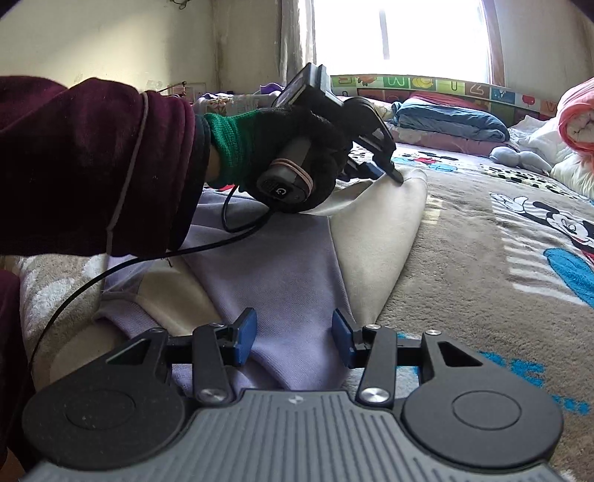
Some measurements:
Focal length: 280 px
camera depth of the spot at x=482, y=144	0.926m.
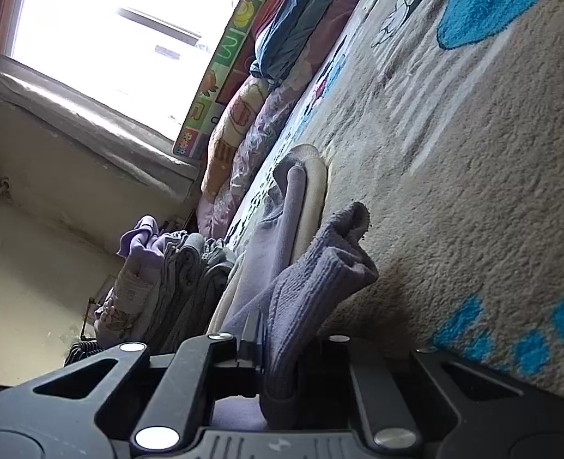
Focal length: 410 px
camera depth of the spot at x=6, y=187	2.325m.
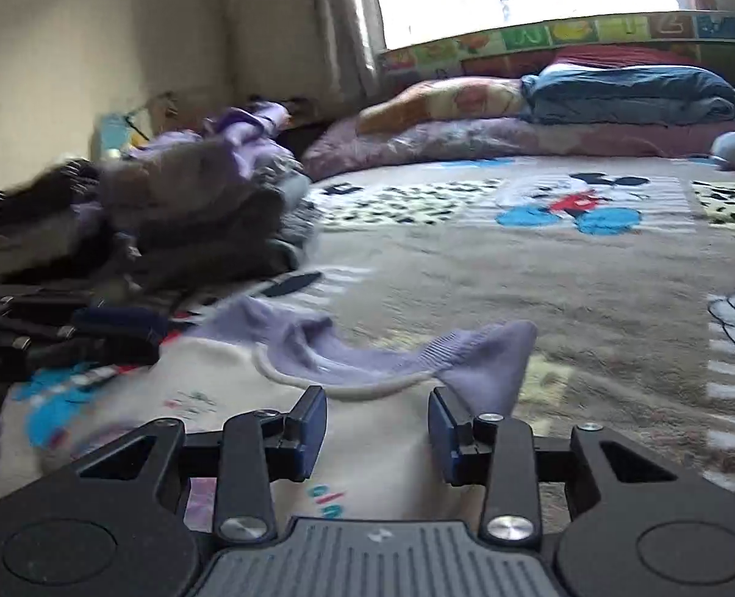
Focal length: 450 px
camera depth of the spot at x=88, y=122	1.592m.
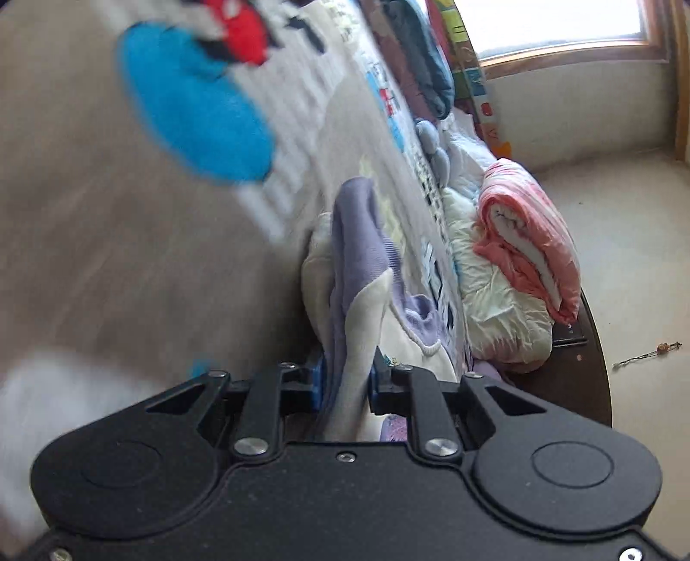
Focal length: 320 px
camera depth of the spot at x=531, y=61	1.218m.
